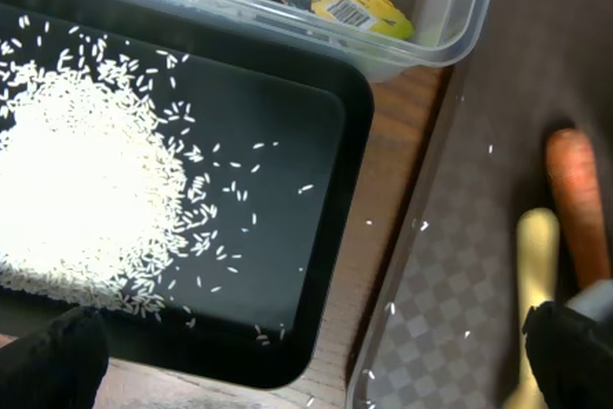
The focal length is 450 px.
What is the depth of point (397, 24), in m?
0.27
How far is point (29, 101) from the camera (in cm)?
27.1
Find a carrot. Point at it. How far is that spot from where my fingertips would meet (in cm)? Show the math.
Where the fingertips would meet: at (309, 328), depth ≈ 9.5 cm
Carrot: at (572, 170), depth ≈ 28.6 cm
Forward = object depth − fingertip depth = 28.6 − 9.5 = 19.1 cm
Right of the fingertips ≈ 16.7 cm
Down from the fingertips ≈ -3.4 cm
Total distance = √(forward² + right² + down²) = √(19.1² + 16.7² + (-3.4)²) = 25.6 cm
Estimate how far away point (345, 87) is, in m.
0.27
